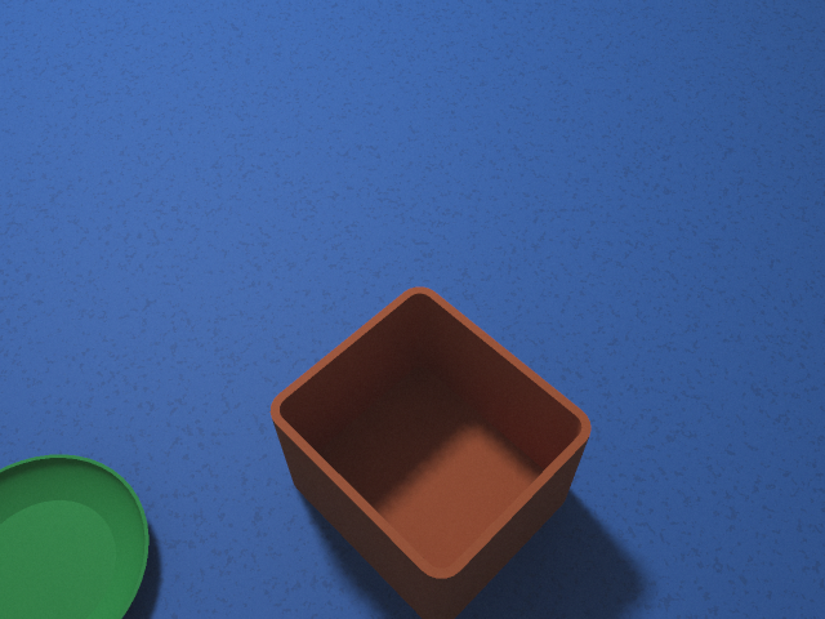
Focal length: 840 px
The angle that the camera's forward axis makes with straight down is 34°.
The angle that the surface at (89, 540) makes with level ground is 0°.
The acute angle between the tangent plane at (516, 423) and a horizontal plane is 90°.
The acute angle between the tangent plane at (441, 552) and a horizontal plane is 0°.
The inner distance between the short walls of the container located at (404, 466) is 6.2 inches.
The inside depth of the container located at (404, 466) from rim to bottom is 4.2 inches.
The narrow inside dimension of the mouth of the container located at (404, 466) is 5.5 inches.
